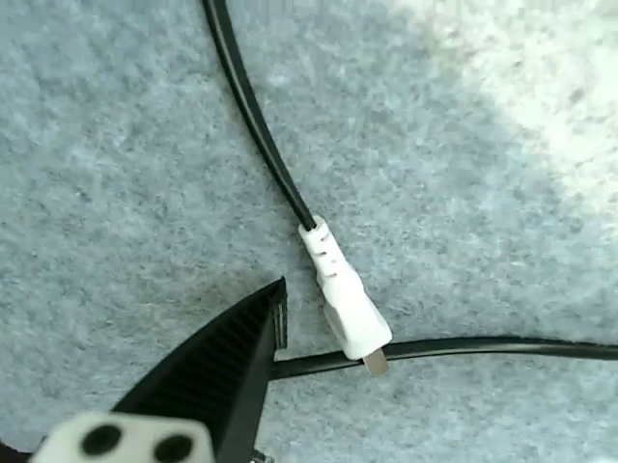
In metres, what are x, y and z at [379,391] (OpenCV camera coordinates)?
(0.027, 0.062, 0.170)

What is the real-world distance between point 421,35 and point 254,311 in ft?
0.252

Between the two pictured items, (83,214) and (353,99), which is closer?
(353,99)

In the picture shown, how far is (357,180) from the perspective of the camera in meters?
0.111

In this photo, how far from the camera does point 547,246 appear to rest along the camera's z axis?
0.383ft

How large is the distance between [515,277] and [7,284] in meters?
0.169

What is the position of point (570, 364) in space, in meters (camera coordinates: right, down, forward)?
(0.087, 0.044, 0.146)

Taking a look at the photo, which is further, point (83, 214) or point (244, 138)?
point (83, 214)

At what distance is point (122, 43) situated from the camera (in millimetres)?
98

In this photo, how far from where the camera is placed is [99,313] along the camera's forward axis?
0.512 feet

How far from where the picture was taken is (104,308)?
154mm

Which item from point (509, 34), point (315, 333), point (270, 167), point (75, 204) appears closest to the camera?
point (509, 34)

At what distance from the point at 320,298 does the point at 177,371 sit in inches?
2.30

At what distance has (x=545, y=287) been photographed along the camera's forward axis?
0.413 feet

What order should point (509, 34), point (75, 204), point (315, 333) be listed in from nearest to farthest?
point (509, 34) < point (75, 204) < point (315, 333)

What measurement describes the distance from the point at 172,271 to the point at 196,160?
0.142 feet

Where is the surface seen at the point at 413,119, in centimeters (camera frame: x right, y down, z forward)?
(2.4, -2.6, 10.0)

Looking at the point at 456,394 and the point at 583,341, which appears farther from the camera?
the point at 456,394

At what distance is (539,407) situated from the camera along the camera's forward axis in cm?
16.3

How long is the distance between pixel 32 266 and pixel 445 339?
14.1 cm

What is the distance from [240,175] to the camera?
115 millimetres

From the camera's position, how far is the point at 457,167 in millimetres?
106
